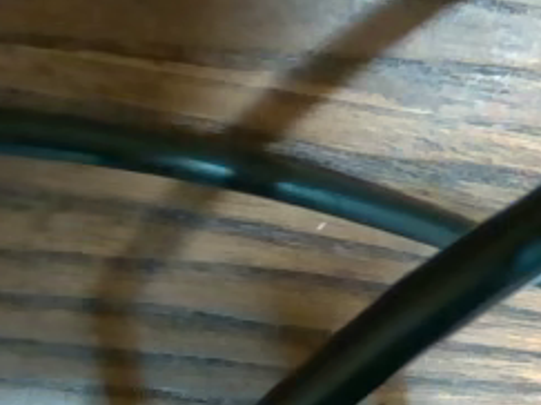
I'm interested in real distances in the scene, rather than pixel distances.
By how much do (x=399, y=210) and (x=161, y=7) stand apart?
0.032 meters

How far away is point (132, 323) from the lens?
0.082 meters

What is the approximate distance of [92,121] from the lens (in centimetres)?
7.1

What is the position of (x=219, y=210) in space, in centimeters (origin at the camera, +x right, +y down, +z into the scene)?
(-0.5, 0.1, 7.7)

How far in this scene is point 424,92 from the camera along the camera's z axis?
0.072m

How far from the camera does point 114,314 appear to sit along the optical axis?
3.20 inches

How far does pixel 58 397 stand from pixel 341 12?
0.053 metres

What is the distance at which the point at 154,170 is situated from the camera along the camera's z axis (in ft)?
0.238

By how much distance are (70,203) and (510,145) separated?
0.151ft

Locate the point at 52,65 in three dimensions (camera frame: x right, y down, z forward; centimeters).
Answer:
(-1.9, -1.2, 6.8)

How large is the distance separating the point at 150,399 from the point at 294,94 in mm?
41

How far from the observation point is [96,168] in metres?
0.073

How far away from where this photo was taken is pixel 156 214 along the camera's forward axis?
76 mm

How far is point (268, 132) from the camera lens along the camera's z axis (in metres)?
0.073

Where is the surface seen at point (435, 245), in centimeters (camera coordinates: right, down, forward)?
(1.9, 0.5, 8.0)

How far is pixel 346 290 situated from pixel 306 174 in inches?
0.63

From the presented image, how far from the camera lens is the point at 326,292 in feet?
0.271
